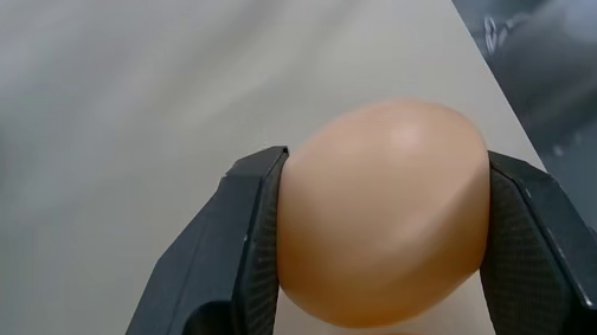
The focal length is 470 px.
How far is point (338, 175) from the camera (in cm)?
8.3
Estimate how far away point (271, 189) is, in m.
0.08
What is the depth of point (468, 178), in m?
0.08
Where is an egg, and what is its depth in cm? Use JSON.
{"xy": [383, 214], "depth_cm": 7.7}
